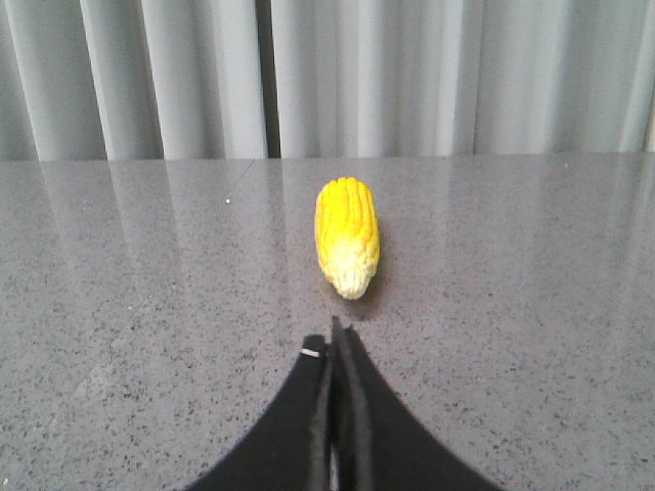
- Would a 30 cm advance of the TCP along its approach vector fall short of the corn at (347, 235)?
1: No
2: Yes
- 1
- what's the side-to-side gap from the fingers to the corn at (347, 235)
[centimeters]
- Right: 1.1 cm
